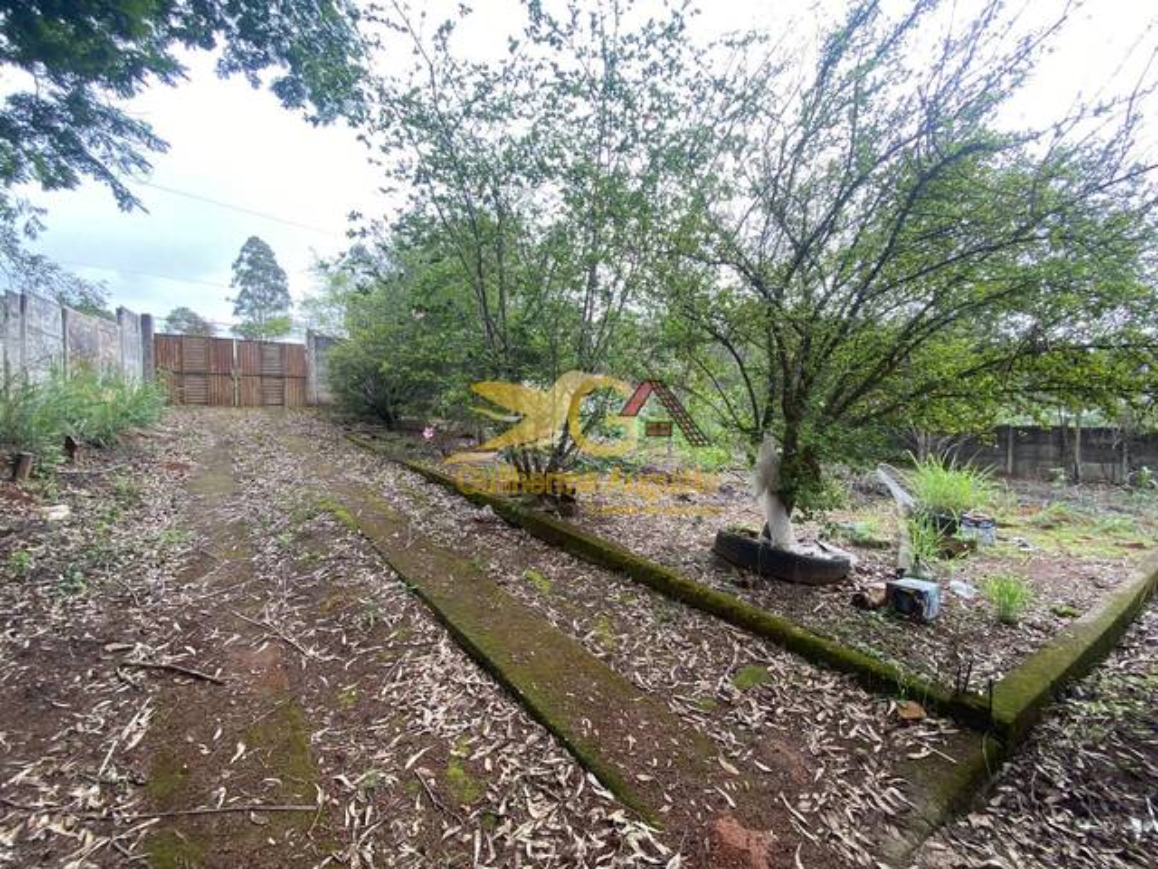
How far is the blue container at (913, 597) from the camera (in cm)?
229.9
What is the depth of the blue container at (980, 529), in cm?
372.7
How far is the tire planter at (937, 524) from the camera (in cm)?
354.0
